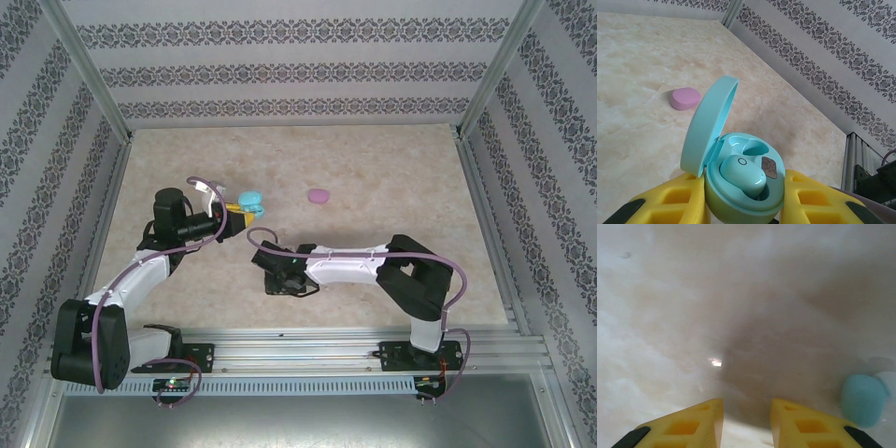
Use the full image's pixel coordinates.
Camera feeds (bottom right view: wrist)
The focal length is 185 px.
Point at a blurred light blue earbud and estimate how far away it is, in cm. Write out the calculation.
Location: (860, 400)
Opposite edges: (868, 375), (868, 427)
Size in pixels = 427 − 375 = 52 px
Actual size ≈ 2.1 cm
Depth = focal length × actual size ÷ size in pixels = 185 × 2.1 ÷ 52 = 7.5 cm
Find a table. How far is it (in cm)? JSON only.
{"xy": [737, 294], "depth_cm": 8.3}
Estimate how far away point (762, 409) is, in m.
0.095
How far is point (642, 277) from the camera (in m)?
0.094
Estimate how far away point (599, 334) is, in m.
0.112
